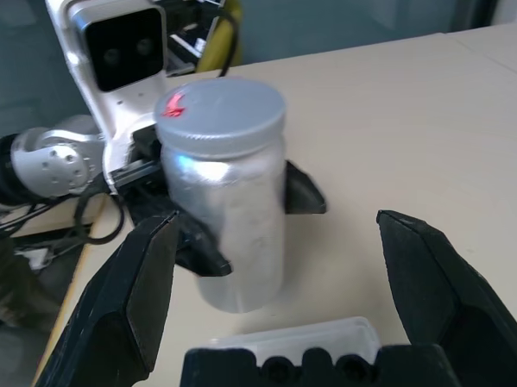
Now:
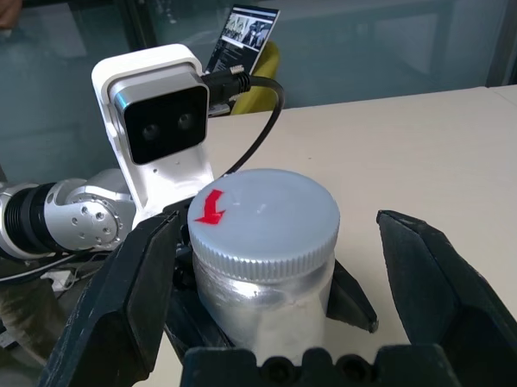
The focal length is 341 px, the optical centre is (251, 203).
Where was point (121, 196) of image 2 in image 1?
[88, 138]
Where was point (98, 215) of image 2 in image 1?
[68, 157]
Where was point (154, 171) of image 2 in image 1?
[119, 103]
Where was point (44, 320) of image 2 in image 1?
[25, 295]
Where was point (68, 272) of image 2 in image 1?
[45, 250]
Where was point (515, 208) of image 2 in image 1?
[467, 138]
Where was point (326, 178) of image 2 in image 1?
[293, 127]
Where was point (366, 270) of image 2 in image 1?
[332, 203]
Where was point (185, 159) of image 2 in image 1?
[147, 89]
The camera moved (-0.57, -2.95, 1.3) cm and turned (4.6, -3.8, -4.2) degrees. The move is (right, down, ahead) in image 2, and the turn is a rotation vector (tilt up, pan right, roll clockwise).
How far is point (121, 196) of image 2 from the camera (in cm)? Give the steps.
Match in image 1: (88, 138)
Lens distortion: small
Without the rotation = (88, 138) rotated by (-4.6, 3.8, 4.2) degrees = (121, 157)
Shift in y = 157 - 196 = -39 px
Pixels from centre = 157 - 203 = -46 px
Depth = (focal length × move down - pixels from centre × move ahead) / shift = (341 × (-2.95) - (-46) × 1.3) / (-39) = (-1005.95 - (-59.8)) / (-39) = -946.15 / (-39) = 24.3 cm
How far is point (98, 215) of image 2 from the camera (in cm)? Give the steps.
Match in image 1: (68, 157)
Lens distortion: small
Without the rotation = (68, 157) rotated by (-4.6, 3.8, 4.2) degrees = (100, 174)
Shift in y = 174 - 215 = -41 px
Pixels from centre = 174 - 203 = -29 px
Depth = (focal length × move down - pixels from centre × move ahead) / shift = (341 × (-2.95) - (-29) × 1.3) / (-41) = (-1005.95 - (-37.7)) / (-41) = -968.25 / (-41) = 23.6 cm
